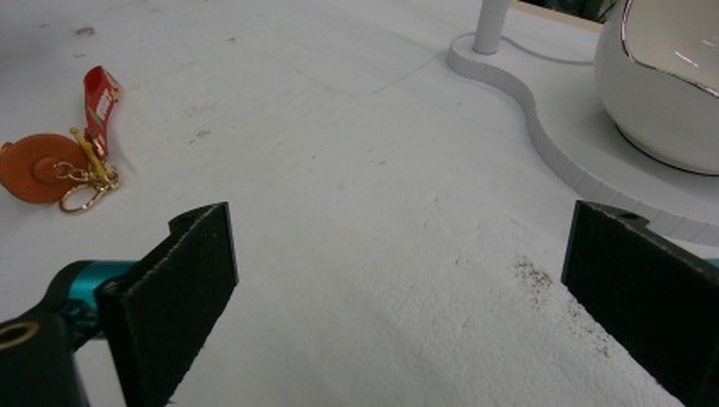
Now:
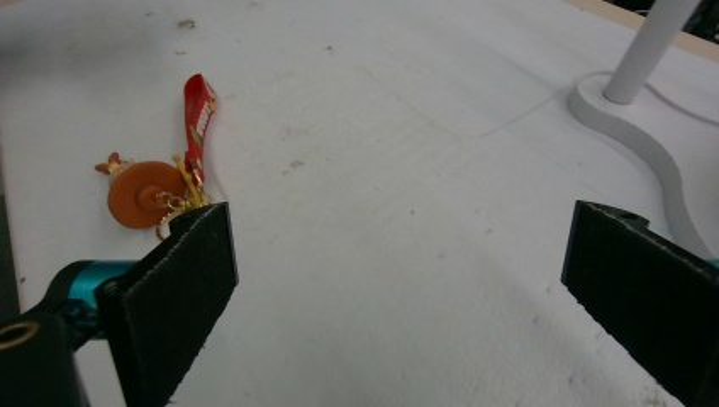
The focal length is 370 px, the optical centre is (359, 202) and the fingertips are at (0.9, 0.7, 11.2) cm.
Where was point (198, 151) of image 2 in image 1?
[99, 130]
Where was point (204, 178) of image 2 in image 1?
[108, 153]
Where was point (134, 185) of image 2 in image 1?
[28, 158]
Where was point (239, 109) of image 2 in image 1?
[144, 96]
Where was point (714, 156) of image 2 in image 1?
[559, 84]
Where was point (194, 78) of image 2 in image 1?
[94, 70]
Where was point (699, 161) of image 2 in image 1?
[548, 88]
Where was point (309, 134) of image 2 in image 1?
[214, 109]
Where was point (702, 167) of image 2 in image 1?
[552, 92]
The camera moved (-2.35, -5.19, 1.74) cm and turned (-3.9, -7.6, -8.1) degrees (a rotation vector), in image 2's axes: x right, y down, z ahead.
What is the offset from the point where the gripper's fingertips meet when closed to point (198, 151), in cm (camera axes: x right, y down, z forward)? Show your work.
Same point in image 1: (99, 130)
Lens distortion: small
Corrected for the turn = (99, 130) rotated by (3.9, 7.6, 8.1) degrees = (176, 79)
Parallax in y = 79 - 151 = -72 px
Pixels from centre = 79 - 202 = -123 px
Depth = (focal length × move down - pixels from centre × move ahead) / parallax = (370 × (-5.19) - (-123) × 1.74) / (-72) = (-1920.3 - (-214.02)) / (-72) = -1706.28 / (-72) = 23.7 cm
Right of the camera = (x - centre x) × depth / focal length = (198 - 359) × 23.7 / 370 = -10.3 cm
Down from the camera = (y - centre y) × depth / focal length = (151 - 202) × 23.7 / 370 = -3.3 cm
Offset = (right, down, depth) - fingertips = (-10.3, -3.3, 23.7) - (0.9, 0.7, 11.2) = (-11.2, -4.0, 12.5) cm
Between the fingers? no
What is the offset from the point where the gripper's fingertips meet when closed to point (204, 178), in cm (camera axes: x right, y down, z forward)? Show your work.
Same point in image 1: (108, 153)
Lens distortion: small
Corrected for the turn = (108, 153) rotated by (3.9, 7.6, 8.1) degrees = (181, 102)
Parallax in y = 102 - 178 = -76 px
Pixels from centre = 102 - 202 = -100 px
Depth = (focal length × move down - pixels from centre × move ahead) / parallax = (370 × (-5.19) - (-100) × 1.74) / (-76) = (-1920.3 - (-174)) / (-76) = -1746.3 / (-76) = 23.0 cm
Right of the camera = (x - centre x) × depth / focal length = (204 - 359) × 23.0 / 370 = -9.6 cm
Down from the camera = (y - centre y) × depth / focal length = (178 - 202) × 23.0 / 370 = -1.5 cm
Offset = (right, down, depth) - fingertips = (-9.6, -1.5, 23.0) - (0.9, 0.7, 11.2) = (-10.5, -2.2, 11.8) cm
Between the fingers? no
